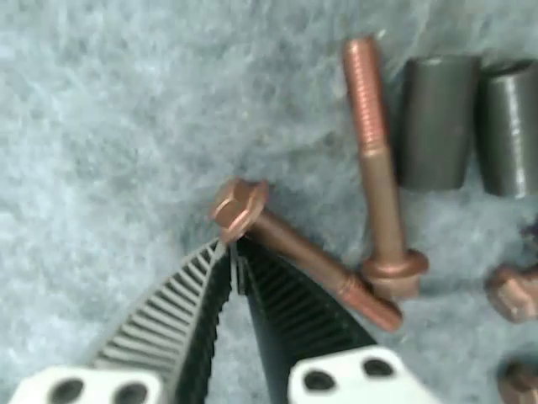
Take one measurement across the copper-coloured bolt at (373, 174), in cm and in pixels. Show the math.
Actual size ≈ 7.4 cm
Edges: (343, 50), (403, 297)
Apparent size = √((403 − 343)² + (297 − 50)²) = 254 px
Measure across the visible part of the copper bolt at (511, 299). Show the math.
Actual size ≈ 1.8 cm
Edges: (511, 265), (511, 321)
Apparent size = 321 − 265 = 56 px
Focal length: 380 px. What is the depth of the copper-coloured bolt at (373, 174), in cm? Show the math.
Distance from the camera = focal length × actual size / apparent size = 380 × 7.4 / 254 = 11.1 cm
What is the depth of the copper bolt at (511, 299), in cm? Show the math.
Distance from the camera = focal length × actual size / apparent size = 380 × 1.8 / 56 = 12.2 cm
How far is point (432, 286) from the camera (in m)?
0.130
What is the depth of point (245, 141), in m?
0.111
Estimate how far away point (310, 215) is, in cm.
11.9
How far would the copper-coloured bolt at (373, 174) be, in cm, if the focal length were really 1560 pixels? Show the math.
Distance from the camera = focal length × actual size / apparent size = 1560 × 7.4 / 254 = 45.4 cm
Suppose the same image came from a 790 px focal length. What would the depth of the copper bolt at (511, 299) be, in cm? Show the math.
Distance from the camera = focal length × actual size / apparent size = 790 × 1.8 / 56 = 25.4 cm
